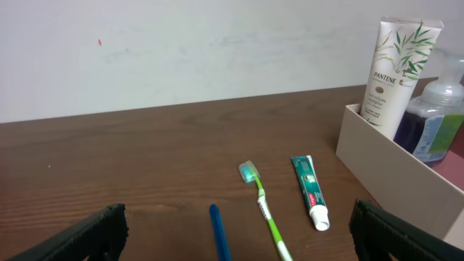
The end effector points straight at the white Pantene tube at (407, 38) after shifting 8 inches right and 2 inches up.
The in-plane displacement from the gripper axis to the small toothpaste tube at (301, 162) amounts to 4 inches right and 5 inches down.
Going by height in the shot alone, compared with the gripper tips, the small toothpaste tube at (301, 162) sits higher.
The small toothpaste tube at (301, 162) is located 12 inches from the end effector's fingertips.
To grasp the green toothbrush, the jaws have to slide right.
